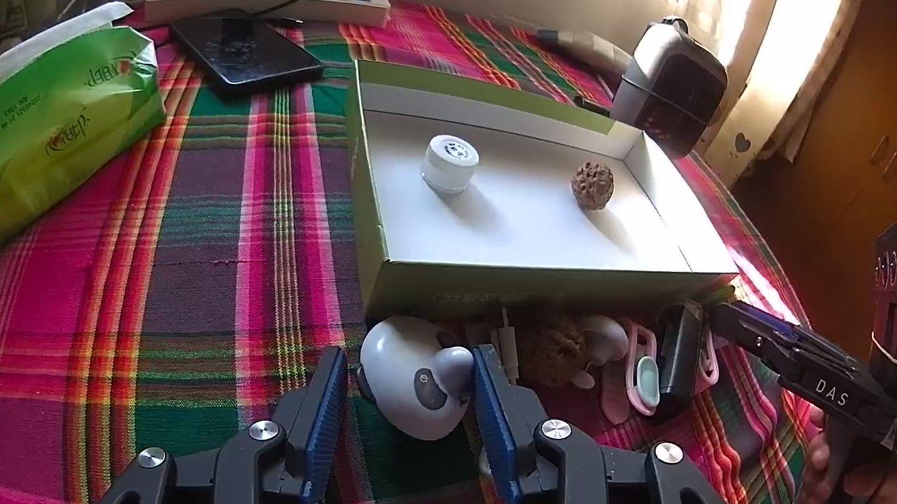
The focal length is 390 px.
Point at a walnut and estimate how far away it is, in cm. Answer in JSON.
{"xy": [592, 185], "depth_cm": 21.3}
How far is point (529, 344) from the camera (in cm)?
13.3
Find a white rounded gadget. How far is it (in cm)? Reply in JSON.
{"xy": [412, 380], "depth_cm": 10.8}
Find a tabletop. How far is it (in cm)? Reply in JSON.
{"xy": [94, 332], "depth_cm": 10.6}
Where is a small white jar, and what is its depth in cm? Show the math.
Position in the image: (449, 164)
Edge pixels: (425, 154), (472, 176)
Size in pixels = sqrt((472 - 425)^2 + (176 - 154)^2) = 52 px
Real size: about 2.6 cm
Depth = focal length * real size / size in pixels = 390 * 2.6 / 52 = 19.5 cm
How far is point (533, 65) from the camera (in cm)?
40.3
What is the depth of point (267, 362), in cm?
12.2
